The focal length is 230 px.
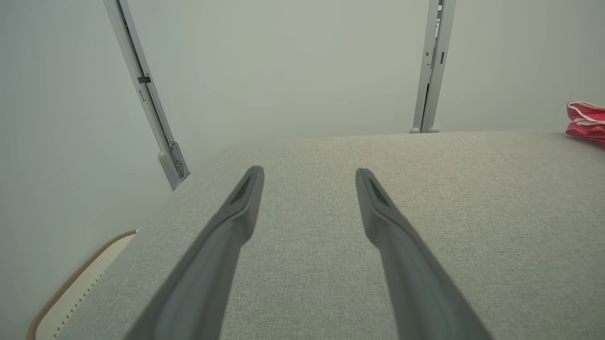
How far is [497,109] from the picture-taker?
0.82 metres

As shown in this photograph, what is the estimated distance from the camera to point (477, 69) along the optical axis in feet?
2.50

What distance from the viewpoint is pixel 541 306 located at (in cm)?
18.9

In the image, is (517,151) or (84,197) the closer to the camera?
(517,151)

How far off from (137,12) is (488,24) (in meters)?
1.13

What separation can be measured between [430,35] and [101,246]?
1.13 meters

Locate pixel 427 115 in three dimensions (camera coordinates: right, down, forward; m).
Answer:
(0.465, -0.175, 0.850)

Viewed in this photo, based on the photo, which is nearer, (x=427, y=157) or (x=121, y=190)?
(x=427, y=157)

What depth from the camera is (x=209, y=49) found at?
780 millimetres

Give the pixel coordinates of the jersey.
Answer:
(586, 120)

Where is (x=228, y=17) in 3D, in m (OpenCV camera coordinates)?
(-0.237, -0.468, 0.731)

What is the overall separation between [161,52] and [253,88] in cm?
33.5

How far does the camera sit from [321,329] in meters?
0.20

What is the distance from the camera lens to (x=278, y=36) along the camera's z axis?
751 millimetres

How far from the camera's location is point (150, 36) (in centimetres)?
76.5

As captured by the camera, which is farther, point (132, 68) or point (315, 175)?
point (132, 68)

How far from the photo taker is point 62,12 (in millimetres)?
493

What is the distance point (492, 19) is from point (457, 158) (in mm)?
631
